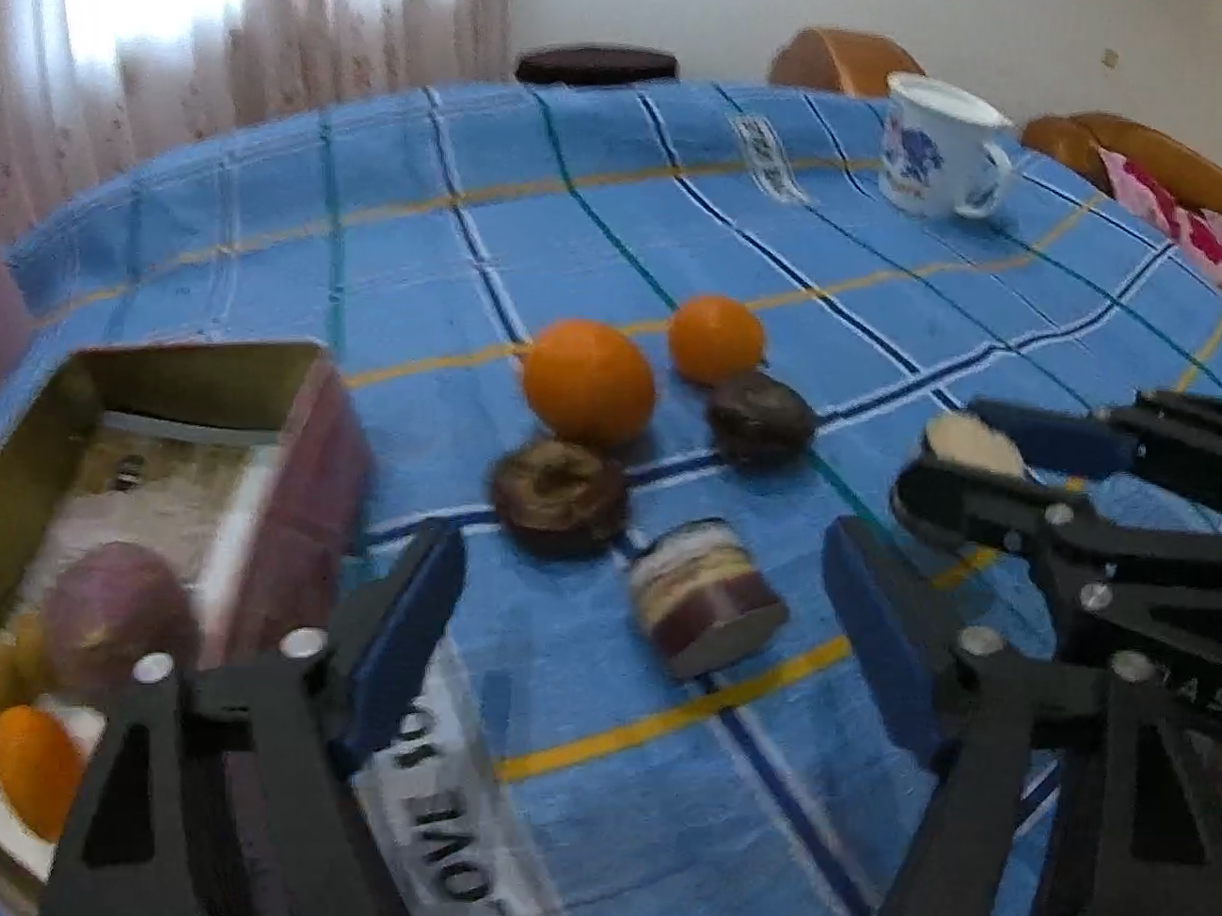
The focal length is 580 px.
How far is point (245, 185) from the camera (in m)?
0.30
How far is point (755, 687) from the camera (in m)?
0.14
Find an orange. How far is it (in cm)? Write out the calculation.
Location: (589, 379)
Edge pixels: (523, 383), (654, 383)
Span in pixels = 654 − 523 = 131 px
True span ≈ 4.2 cm
Depth = focal length × true span / span in pixels = 580 × 4.2 / 131 = 18.6 cm
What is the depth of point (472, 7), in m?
1.83
